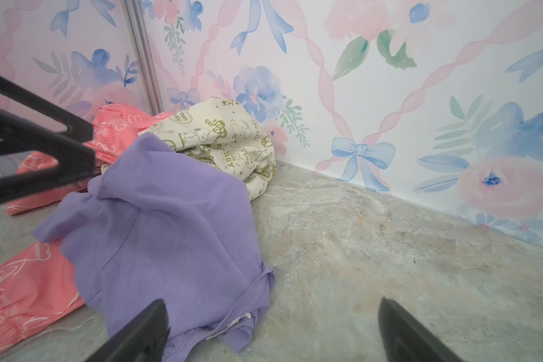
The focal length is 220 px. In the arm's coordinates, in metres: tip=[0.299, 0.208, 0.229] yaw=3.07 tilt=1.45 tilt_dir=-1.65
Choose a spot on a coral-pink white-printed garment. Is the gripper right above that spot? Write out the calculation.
Coral-pink white-printed garment: at (24, 296)
Spot straight below the gripper: below the picture
Offset right in the picture ≈ -0.302 m
Offset up in the picture ≈ 0.112 m
Picture right, in the arm's axes = (cos(yaw), sin(yaw)) = (cos(3.07), sin(3.07)) = (-0.997, 0.072)
Picture up, in the arm's axes = (-sin(yaw), cos(yaw)) = (-0.072, -0.997)
Move = offset right * picture right + offset up * picture up = -0.302 * (-0.997, 0.072) + 0.112 * (-0.072, -0.997) = (0.293, -0.133) m
Goal = tip + move = (0.299, 0.208) + (0.293, -0.133) = (0.592, 0.075) m
Distance to move = sqrt(0.293^2 + (-0.133)^2) = 0.322 m
Lined up (within 0.02 m)? 0.322 >= 0.02, so no
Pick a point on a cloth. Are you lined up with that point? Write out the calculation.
Cloth: at (165, 233)
Spot straight below the gripper: below the picture
Offset right in the picture ≈ -0.130 m
Offset up in the picture ≈ 0.155 m
Picture right, in the arm's axes = (cos(yaw), sin(yaw)) = (cos(3.07), sin(3.07)) = (-0.997, 0.072)
Picture up, in the arm's axes = (-sin(yaw), cos(yaw)) = (-0.072, -0.997)
Move = offset right * picture right + offset up * picture up = -0.130 * (-0.997, 0.072) + 0.155 * (-0.072, -0.997) = (0.118, -0.164) m
Goal = tip + move = (0.299, 0.208) + (0.118, -0.164) = (0.417, 0.044) m
Distance to move = sqrt(0.118^2 + (-0.164)^2) = 0.202 m
Lined up (within 0.02 m)? 0.202 >= 0.02, so no
